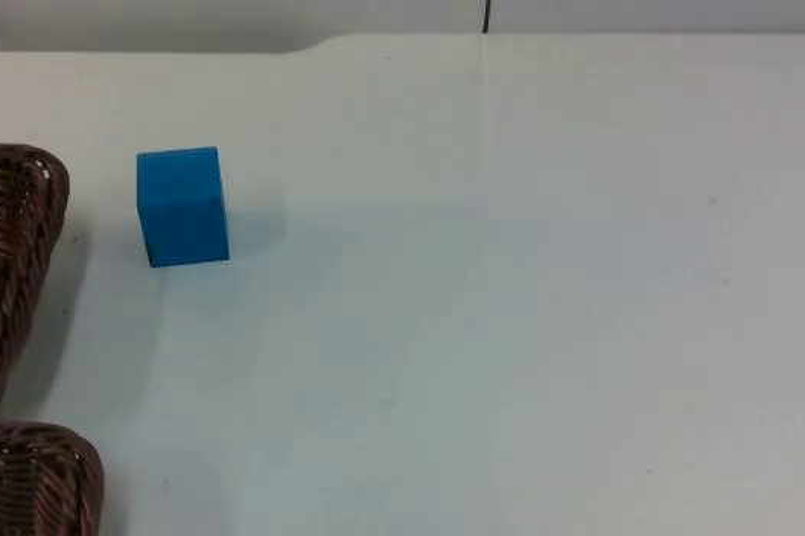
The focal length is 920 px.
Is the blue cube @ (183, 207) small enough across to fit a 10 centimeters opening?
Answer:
yes
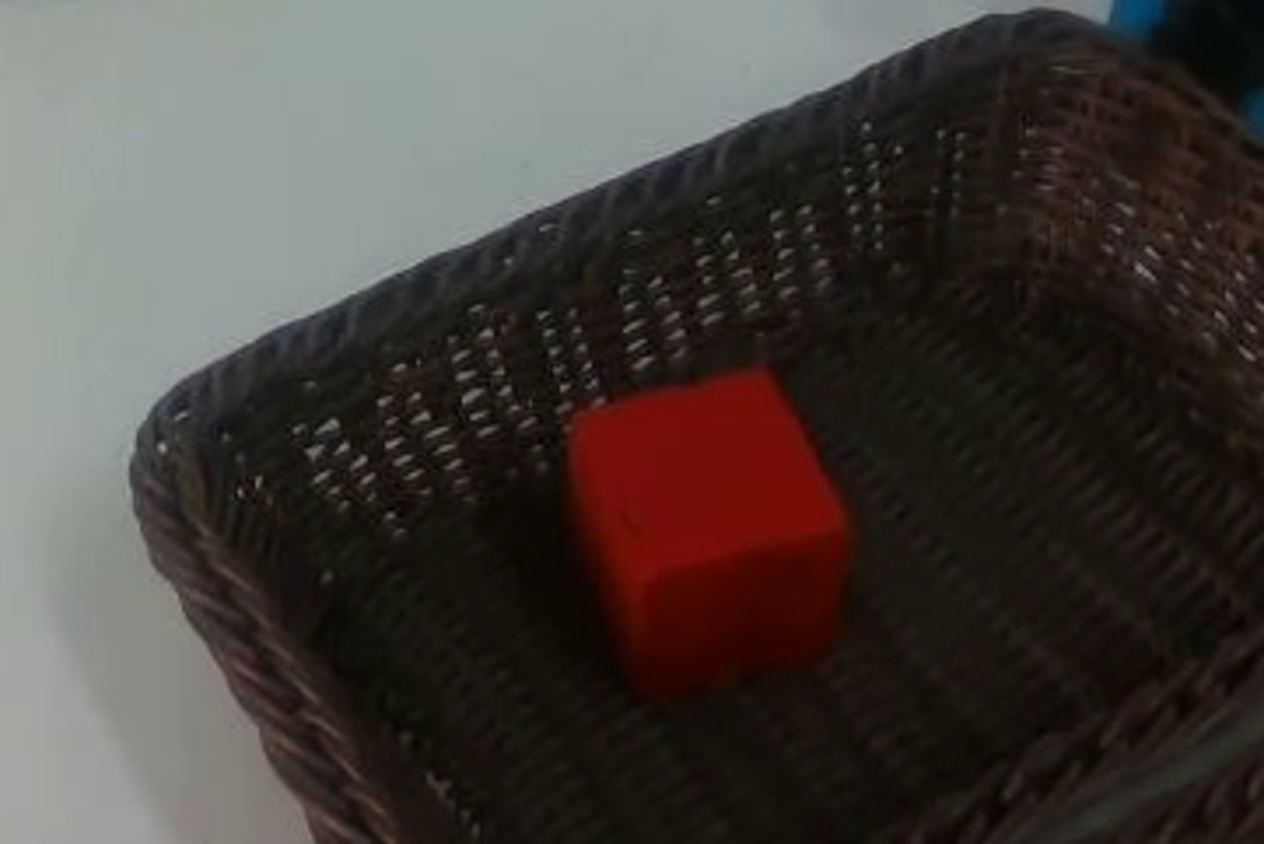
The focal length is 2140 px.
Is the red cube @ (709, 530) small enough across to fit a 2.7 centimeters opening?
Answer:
no
